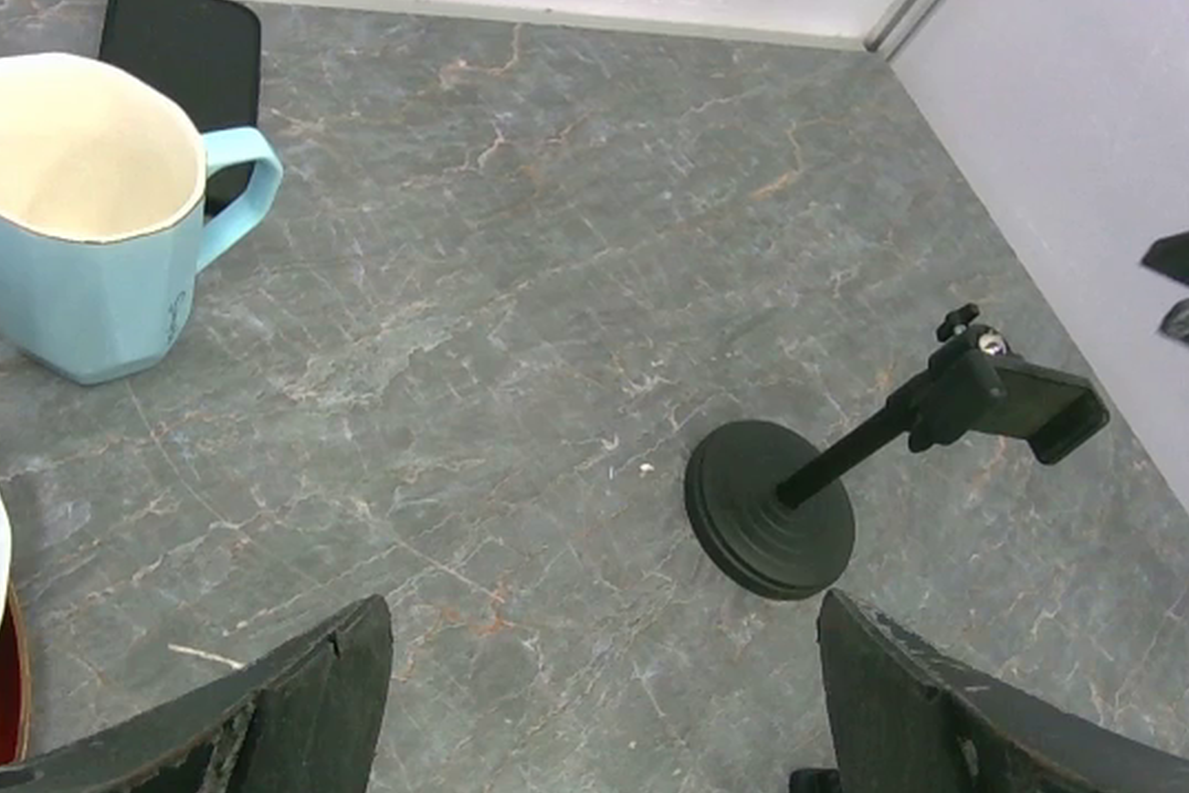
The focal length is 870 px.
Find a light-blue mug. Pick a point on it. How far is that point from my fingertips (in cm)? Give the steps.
Where the fingertips would meet: pixel (604, 612), depth ≈ 14.9 cm
Light-blue mug: pixel (74, 168), depth ≈ 33.2 cm
Forward = object depth - fingertip depth = 33.2 - 14.9 = 18.3 cm
Right of the fingertips ≈ -20.8 cm
Down from the fingertips ≈ -14.9 cm
Total distance = √(forward² + right² + down²) = √(18.3² + (-20.8)² + (-14.9)²) = 31.5 cm
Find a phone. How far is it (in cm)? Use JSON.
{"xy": [191, 43], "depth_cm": 46.4}
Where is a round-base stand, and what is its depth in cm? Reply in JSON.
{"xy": [785, 555], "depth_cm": 48.8}
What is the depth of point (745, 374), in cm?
56.0
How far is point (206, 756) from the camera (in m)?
0.08
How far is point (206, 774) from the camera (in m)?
0.08
